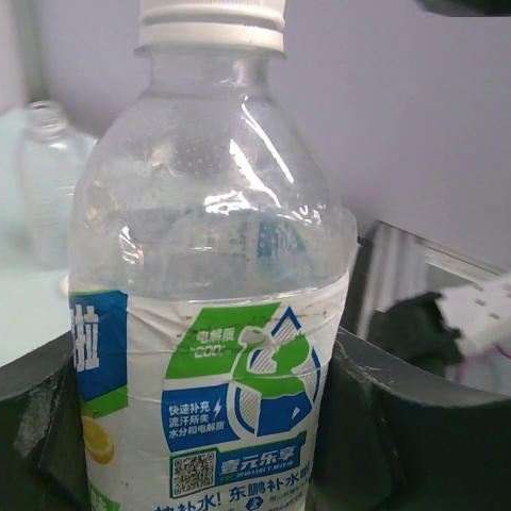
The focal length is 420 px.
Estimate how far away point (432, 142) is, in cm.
63.4
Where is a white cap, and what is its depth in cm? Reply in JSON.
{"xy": [170, 21], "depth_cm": 8.6}
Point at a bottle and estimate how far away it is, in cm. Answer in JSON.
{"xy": [52, 151], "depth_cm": 46.7}
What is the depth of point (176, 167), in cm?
8.4
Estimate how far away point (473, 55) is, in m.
0.537
